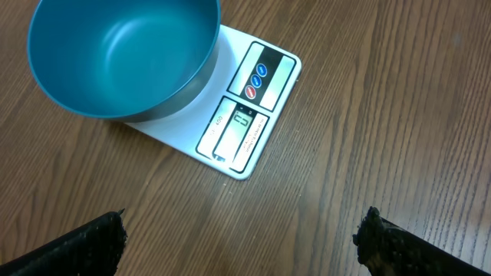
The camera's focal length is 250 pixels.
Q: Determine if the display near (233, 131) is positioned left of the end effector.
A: yes
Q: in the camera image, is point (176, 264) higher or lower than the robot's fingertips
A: lower
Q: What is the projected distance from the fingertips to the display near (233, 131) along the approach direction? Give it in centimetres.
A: about 16.8 cm
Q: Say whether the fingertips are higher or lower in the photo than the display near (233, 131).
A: lower
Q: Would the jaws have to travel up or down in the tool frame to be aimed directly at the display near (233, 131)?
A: down
